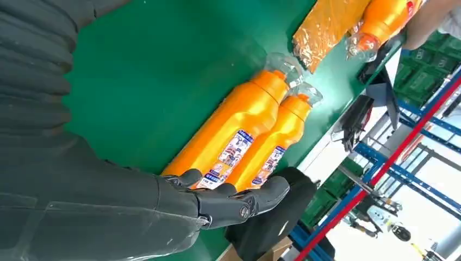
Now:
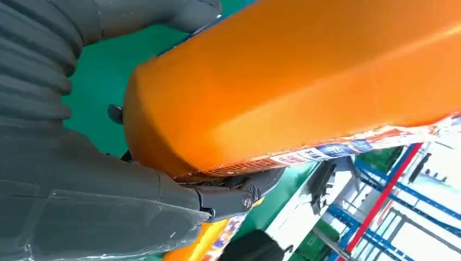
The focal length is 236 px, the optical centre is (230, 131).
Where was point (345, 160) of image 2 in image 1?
[384, 94]
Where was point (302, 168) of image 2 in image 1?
[337, 104]
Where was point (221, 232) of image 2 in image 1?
[260, 170]
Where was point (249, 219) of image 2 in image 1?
[284, 157]
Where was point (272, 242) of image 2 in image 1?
[305, 178]
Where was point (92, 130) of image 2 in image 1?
[123, 69]
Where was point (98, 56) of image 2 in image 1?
out of view
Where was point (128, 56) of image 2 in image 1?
out of view
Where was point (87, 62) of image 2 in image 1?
out of view
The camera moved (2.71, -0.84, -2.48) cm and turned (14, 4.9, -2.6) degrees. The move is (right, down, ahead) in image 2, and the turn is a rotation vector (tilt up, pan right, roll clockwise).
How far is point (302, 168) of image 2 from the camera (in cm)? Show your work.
Match in image 1: (337, 104)
Lens distortion: small
Without the rotation = (337, 104) rotated by (-14, -4.9, 2.6) degrees = (314, 166)
Parallax in x = 314 - 302 = 12 px
Pixels from centre = 314 - 230 = 84 px
Depth = (focal length * move right - pixels from centre * move ahead) / parallax = (236 * 2.71 - 84 * (-2.48)) / 12 = (639.56 - (-208.32)) / 12 = 847.88 / 12 = 70.7 cm
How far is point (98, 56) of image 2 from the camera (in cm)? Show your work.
Match in image 1: out of view, so can't triangulate
Estimated depth: about 22.2 cm
